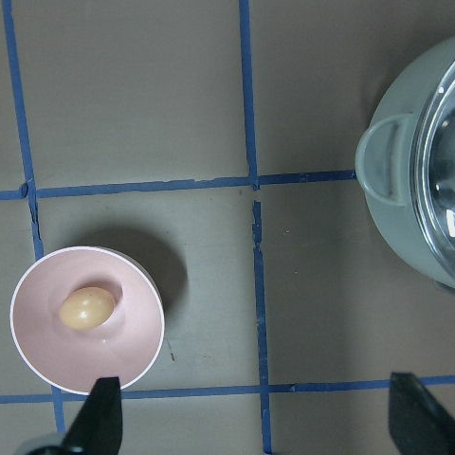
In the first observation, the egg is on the left.
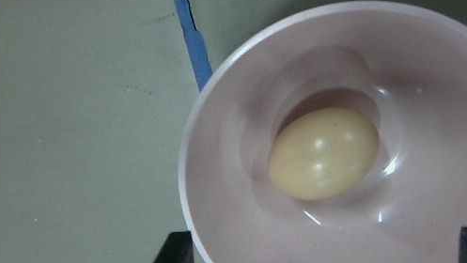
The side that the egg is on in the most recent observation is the right.
